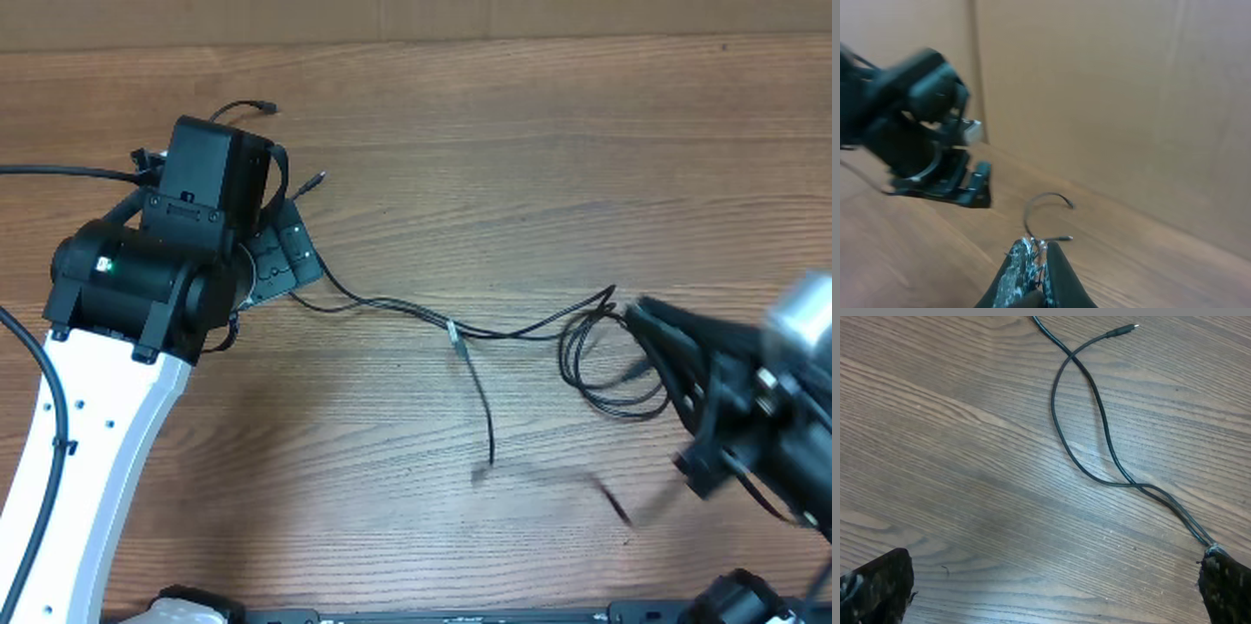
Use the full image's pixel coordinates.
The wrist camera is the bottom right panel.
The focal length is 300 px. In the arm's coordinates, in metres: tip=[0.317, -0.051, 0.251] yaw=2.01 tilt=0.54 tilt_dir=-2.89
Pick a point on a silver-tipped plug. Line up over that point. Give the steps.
Silver-tipped plug: pixel (1124, 330)
Going straight down, the gripper lands at: (1033, 503)
Offset right in the image ≈ 0.110 m
Offset up in the image ≈ 0.218 m
Image right, in the arm's axes = (cos(yaw), sin(yaw)) = (cos(2.01), sin(2.01)) = (-0.425, 0.905)
Image up, in the arm's axes = (-sin(yaw), cos(yaw)) = (-0.905, -0.425)
Move = offset right * image right + offset up * image up = 0.110 * (-0.425, 0.905) + 0.218 * (-0.905, -0.425) = (-0.244, 0.007) m
Target = tip + move = (0.317, -0.051) + (-0.244, 0.007) = (0.073, -0.044) m
Distance to move = sqrt((-0.244)^2 + 0.007^2) = 0.244 m
Lined up before the move (within 0.02 m)? 0.244 >= 0.02, so no
